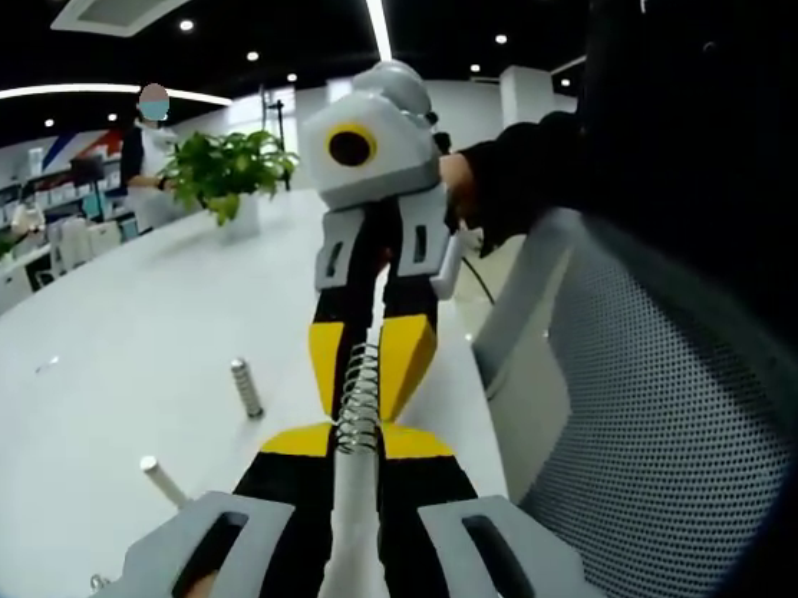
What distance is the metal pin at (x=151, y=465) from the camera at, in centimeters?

It's about 11.5 cm away.

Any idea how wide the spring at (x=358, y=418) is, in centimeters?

Around 1.6 cm across.

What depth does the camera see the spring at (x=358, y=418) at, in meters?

The depth is 0.117 m.

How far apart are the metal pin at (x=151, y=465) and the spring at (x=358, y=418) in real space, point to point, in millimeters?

123 mm or so.

